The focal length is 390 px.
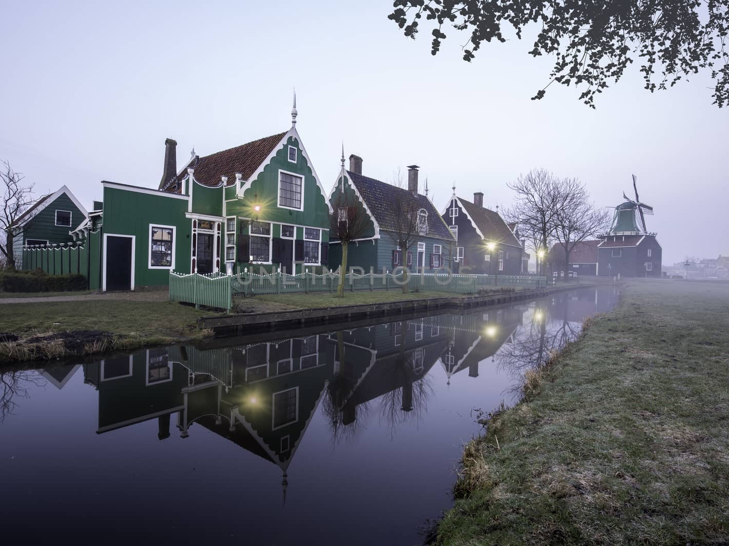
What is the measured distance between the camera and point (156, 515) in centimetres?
347

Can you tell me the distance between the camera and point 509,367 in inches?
376

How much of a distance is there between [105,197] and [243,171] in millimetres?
6455

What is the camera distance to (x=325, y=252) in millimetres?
23267

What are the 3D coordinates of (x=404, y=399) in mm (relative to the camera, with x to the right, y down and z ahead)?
(717, 2279, 7009)

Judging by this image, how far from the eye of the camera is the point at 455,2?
17.4ft

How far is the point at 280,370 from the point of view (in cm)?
814

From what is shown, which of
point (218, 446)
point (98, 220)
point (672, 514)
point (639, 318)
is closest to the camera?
point (672, 514)

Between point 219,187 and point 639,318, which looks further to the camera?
point 219,187

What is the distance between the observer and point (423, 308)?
1955 centimetres

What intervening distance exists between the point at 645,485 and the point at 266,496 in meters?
3.46

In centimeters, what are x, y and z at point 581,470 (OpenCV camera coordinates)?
(204, 186, 374)

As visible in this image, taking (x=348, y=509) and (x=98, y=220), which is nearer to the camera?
(x=348, y=509)

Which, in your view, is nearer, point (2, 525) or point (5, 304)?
point (2, 525)

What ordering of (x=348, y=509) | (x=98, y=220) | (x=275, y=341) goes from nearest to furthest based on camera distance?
1. (x=348, y=509)
2. (x=275, y=341)
3. (x=98, y=220)

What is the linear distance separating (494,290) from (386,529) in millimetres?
25072

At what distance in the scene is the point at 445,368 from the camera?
925 cm

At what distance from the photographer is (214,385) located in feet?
23.1

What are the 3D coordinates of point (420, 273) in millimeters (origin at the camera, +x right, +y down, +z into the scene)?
(4093, 42, 28686)

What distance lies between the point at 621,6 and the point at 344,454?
24.8 ft

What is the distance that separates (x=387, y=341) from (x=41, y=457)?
343 inches

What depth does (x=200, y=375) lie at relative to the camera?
7.56m

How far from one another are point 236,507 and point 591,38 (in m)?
8.23
